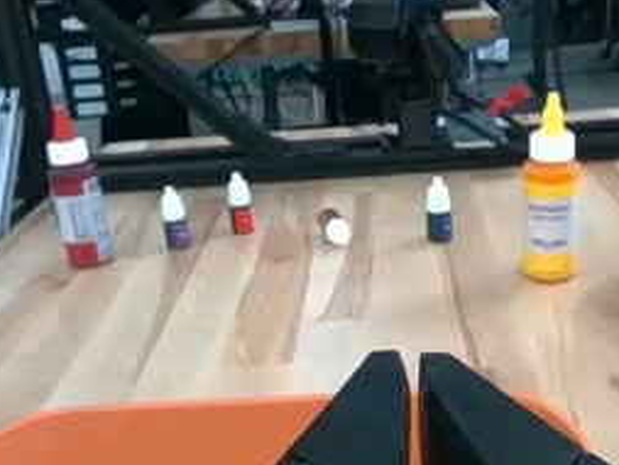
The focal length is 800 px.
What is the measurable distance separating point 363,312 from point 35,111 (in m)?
0.422

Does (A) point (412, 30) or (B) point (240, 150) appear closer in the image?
(A) point (412, 30)

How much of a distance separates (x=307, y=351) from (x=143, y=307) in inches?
5.30

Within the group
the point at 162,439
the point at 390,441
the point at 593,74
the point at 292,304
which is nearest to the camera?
the point at 390,441

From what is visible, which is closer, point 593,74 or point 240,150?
point 240,150

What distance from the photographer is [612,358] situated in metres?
0.421

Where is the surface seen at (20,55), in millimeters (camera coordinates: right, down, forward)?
(-259, -160, 738)

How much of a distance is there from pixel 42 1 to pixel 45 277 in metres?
0.276

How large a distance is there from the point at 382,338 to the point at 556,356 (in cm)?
10.0

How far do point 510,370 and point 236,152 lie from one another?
0.440 metres

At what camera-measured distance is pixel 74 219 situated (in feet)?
1.963

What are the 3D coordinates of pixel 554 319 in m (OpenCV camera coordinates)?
(0.146, 0.052, 0.468)

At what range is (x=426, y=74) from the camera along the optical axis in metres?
0.724

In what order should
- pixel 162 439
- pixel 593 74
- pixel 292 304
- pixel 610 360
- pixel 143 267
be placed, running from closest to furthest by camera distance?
pixel 162 439, pixel 610 360, pixel 292 304, pixel 143 267, pixel 593 74

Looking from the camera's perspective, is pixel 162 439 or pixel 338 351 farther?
pixel 338 351

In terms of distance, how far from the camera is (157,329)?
510 mm

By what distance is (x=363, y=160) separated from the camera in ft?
2.486

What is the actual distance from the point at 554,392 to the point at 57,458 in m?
0.244

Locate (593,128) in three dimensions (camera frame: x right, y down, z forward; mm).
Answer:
(276, -101, 766)

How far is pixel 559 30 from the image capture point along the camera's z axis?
3780 mm

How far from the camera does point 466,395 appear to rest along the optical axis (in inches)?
3.55

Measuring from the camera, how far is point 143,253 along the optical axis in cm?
63.0

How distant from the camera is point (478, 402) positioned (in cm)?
8.8
